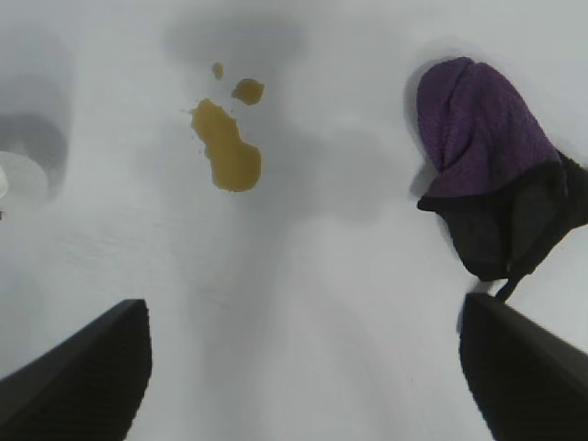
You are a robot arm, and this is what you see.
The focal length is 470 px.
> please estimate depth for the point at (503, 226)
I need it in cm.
25.4 cm
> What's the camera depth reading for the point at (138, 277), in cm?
36.5 cm
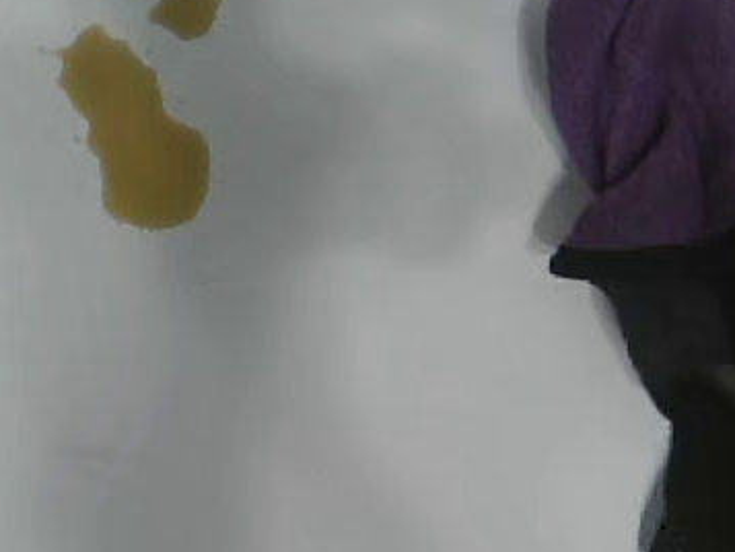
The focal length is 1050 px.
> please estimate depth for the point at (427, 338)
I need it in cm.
32.0 cm
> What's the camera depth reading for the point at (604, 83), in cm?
27.2 cm
